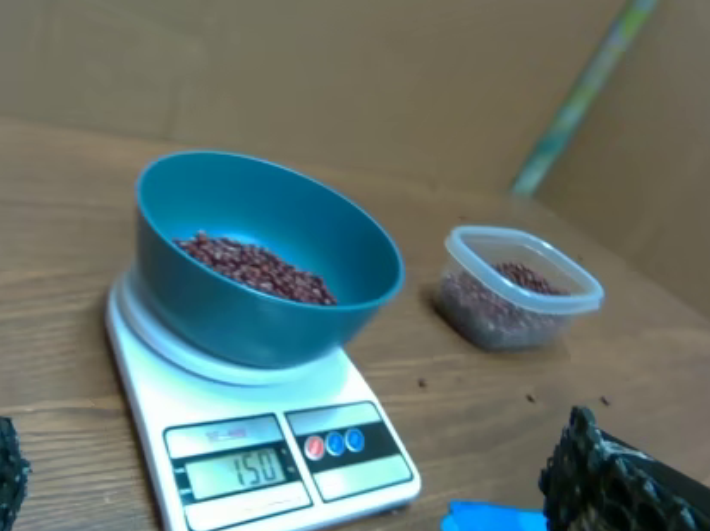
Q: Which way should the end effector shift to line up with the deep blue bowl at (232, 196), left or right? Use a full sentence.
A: Aligning the TCP with the deep blue bowl at (232, 196) requires a shift to the left.
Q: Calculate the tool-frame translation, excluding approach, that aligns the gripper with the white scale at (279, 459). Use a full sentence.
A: Aligning the claw with the white scale at (279, 459) in the gripper frame takes 0.9 centimeters to the left and 15.8 centimeters down.
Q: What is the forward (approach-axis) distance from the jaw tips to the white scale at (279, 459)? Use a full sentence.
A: Along where the gripper points, the separation between its tips and the white scale at (279, 459) is 14.7 centimeters.
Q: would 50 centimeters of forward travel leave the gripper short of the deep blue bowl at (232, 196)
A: No
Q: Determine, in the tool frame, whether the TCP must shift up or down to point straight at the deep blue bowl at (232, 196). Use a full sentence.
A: For pointing at the deep blue bowl at (232, 196), the required vertical shift in gripper coordinates is down.
